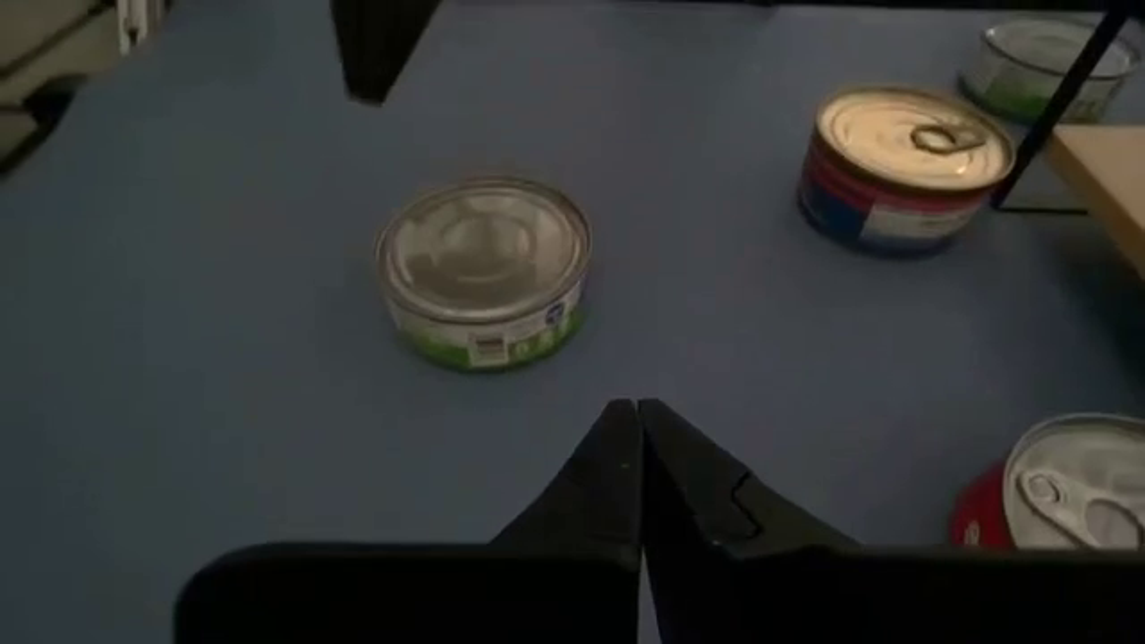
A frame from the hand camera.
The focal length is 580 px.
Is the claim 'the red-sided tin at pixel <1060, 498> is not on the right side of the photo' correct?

No.

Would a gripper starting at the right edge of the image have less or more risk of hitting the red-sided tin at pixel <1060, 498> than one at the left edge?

More.

